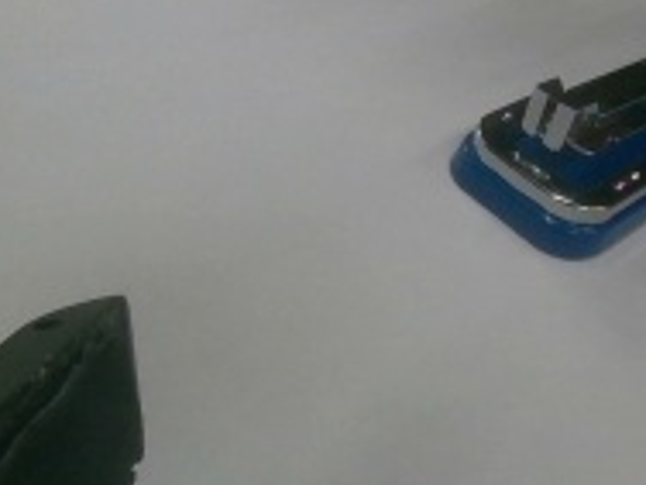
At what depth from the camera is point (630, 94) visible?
0.761ft

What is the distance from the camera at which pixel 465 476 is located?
16.7 centimetres

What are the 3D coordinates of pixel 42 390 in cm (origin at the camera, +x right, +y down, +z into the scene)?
(-2.7, 1.4, 7.3)

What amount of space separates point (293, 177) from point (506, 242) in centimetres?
6.9

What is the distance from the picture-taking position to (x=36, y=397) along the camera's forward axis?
7.2cm

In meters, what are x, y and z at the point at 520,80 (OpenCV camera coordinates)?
(0.078, -0.063, 0.291)

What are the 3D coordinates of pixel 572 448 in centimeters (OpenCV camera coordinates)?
(6.1, 5.0, 17.5)

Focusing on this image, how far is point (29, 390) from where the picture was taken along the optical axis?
0.072 m

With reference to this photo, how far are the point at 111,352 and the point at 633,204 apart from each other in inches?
7.38

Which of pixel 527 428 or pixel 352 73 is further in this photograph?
pixel 352 73

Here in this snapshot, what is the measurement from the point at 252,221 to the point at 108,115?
6.5 centimetres

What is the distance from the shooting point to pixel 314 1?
31.5cm

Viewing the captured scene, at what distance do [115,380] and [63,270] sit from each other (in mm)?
123

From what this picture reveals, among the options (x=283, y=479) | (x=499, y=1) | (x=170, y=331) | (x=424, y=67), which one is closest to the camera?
(x=283, y=479)

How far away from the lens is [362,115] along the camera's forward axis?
26.3 cm

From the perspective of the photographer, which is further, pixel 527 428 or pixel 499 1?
pixel 499 1

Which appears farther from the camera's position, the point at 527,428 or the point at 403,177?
the point at 403,177

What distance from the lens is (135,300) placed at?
0.194 metres

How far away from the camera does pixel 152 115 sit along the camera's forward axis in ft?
0.819

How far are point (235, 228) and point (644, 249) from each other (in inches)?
5.00

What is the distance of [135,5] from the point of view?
29.6cm

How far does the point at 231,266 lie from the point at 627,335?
112 mm

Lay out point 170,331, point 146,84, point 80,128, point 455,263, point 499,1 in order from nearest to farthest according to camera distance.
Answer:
point 170,331 → point 455,263 → point 80,128 → point 146,84 → point 499,1
